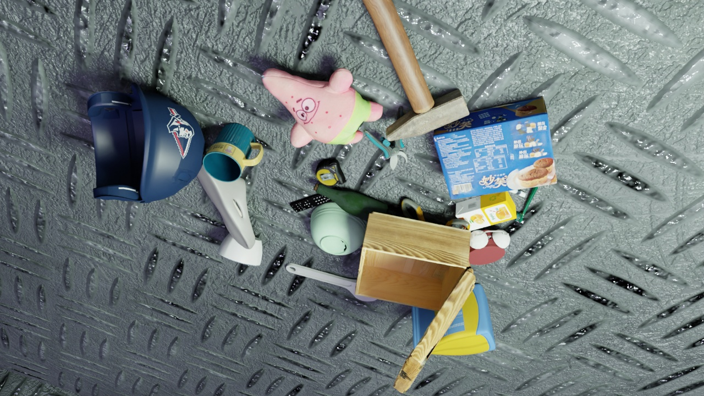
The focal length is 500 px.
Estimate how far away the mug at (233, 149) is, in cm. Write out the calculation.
Opposite edges: (248, 128), (213, 178)
True span ≈ 12.9 cm
Span in pixels = √((248 - 213)² + (178 - 128)²) = 61 px
Distance = focal length · true span / span in pixels = 500 · 12.9 / 61 = 105.7 cm
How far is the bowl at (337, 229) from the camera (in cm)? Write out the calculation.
Opposite edges: (310, 228), (365, 228)
True span ≈ 13.5 cm
Span in pixels = 365 - 310 = 55 px
Distance = focal length · true span / span in pixels = 500 · 13.5 / 55 = 122.7 cm
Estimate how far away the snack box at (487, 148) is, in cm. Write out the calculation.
Opposite edges: (440, 163), (551, 139)
True span ≈ 21.8 cm
Span in pixels = √((551 - 440)² + (163 - 139)²) = 114 px
Distance = focal length · true span / span in pixels = 500 · 21.8 / 114 = 95.6 cm
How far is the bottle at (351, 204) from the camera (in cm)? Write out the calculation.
Opposite edges: (317, 184), (386, 213)
True span ≈ 17.2 cm
Span in pixels = √((386 - 317)² + (213 - 184)²) = 75 px
Distance = focal length · true span / span in pixels = 500 · 17.2 / 75 = 114.7 cm
